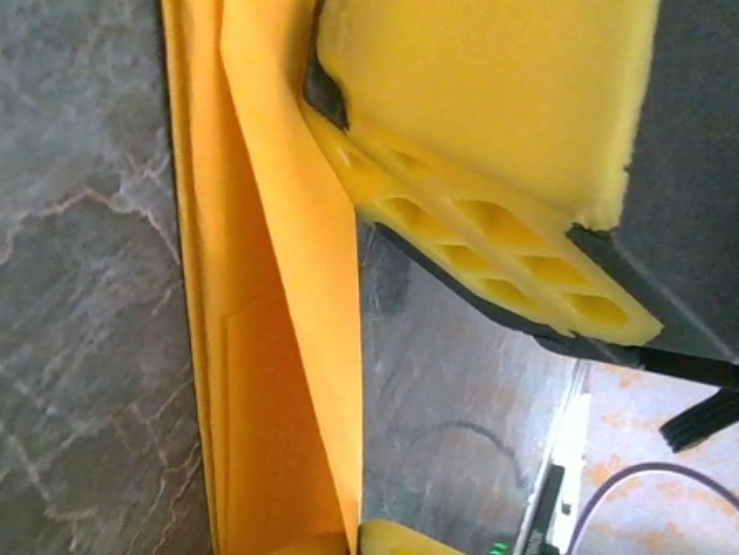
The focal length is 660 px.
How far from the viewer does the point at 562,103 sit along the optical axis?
0.073m

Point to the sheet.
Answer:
(273, 248)

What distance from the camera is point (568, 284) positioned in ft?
0.301

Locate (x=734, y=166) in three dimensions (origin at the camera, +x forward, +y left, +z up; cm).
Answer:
(8.4, -4.6, 1.4)

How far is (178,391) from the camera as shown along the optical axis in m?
0.073

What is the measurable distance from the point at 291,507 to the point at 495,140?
5.8cm

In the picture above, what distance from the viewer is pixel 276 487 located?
9.0cm

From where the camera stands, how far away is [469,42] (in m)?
0.075

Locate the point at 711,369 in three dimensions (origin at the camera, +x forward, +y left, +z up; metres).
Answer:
(0.107, -0.055, -0.015)

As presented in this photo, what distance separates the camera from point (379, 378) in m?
0.131

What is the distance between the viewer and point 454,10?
75mm

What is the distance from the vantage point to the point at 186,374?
7.4cm

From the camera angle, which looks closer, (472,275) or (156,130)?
(156,130)

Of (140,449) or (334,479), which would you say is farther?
(334,479)

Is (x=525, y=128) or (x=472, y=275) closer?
(x=525, y=128)

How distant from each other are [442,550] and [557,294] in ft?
0.133

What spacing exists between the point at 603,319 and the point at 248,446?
0.178ft

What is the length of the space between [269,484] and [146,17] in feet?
0.197
